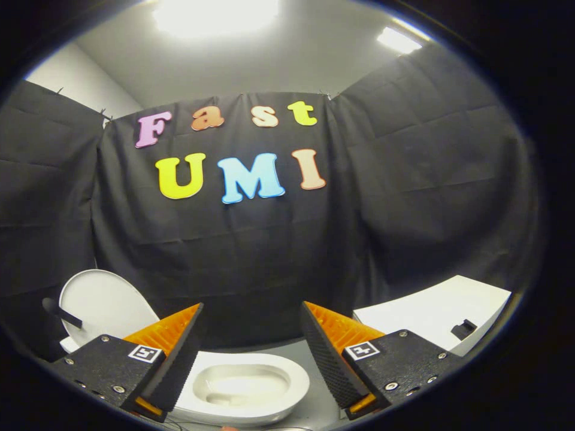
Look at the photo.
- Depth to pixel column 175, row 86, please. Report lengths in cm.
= 195.4
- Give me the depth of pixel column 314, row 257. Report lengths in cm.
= 115.8
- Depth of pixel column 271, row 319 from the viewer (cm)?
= 104.7
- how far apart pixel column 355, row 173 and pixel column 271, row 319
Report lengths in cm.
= 117.1
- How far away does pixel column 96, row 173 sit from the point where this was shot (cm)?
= 86.0
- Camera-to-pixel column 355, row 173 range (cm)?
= 119.4
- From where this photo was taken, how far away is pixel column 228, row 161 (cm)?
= 114.2
